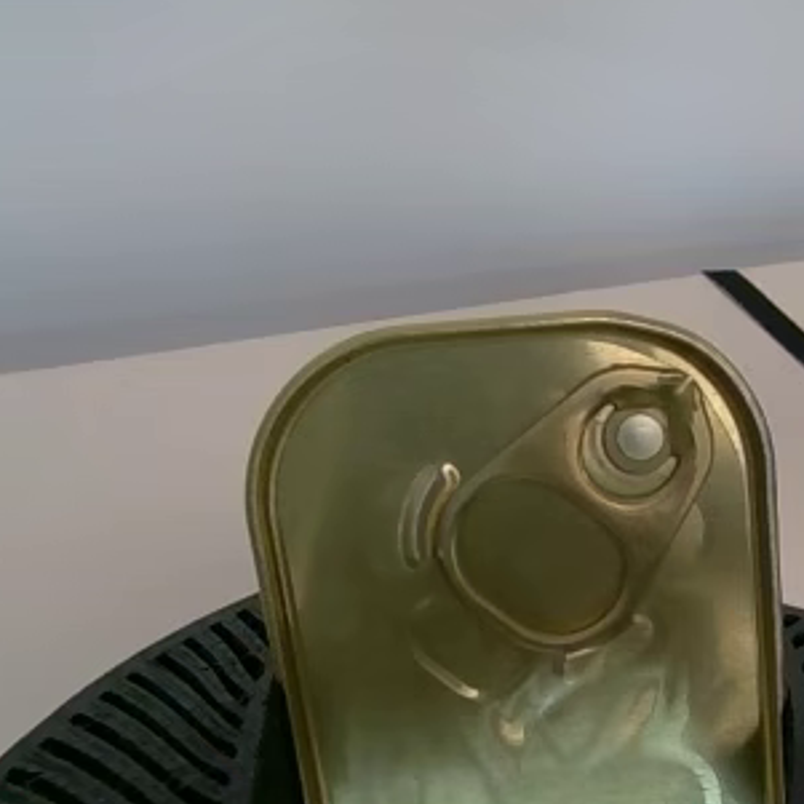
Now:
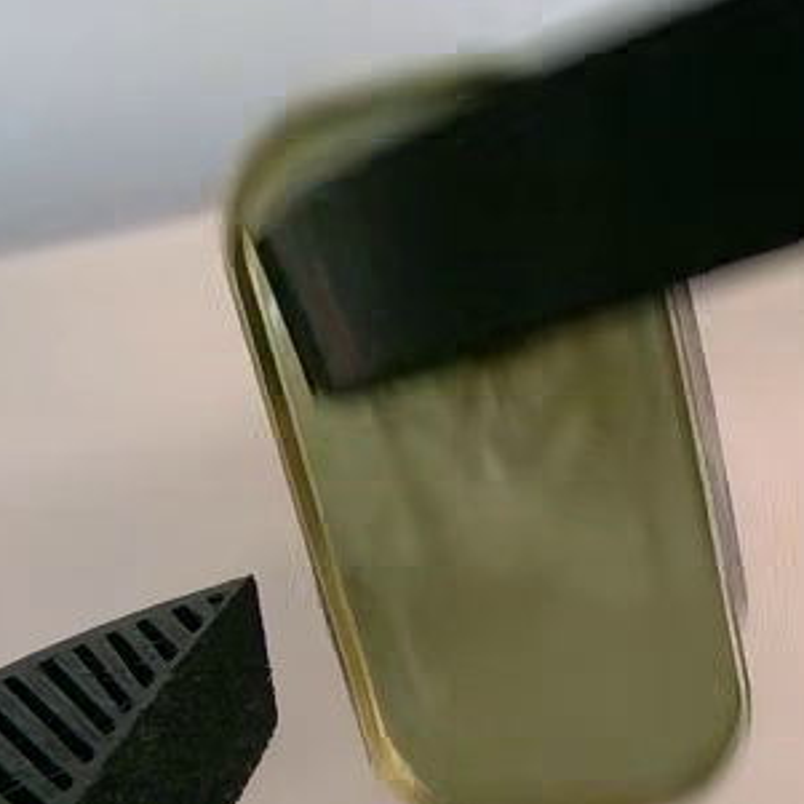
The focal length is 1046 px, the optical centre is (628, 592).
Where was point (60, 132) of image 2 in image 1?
[137, 273]
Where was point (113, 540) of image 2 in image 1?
hidden
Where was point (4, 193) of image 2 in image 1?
[76, 323]
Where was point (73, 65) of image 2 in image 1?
[160, 216]
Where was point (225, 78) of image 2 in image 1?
[295, 235]
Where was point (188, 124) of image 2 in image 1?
[255, 272]
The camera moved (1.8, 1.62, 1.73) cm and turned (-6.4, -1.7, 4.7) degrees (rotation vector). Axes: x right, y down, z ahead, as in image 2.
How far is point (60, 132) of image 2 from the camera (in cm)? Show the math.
Same point in image 1: (137, 273)
Lens distortion: too large to triangulate
Depth by eye: about 40.1 cm
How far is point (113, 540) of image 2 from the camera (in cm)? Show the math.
Same point in image 1: hidden, so can't triangulate
Depth by eye: about 30.2 cm
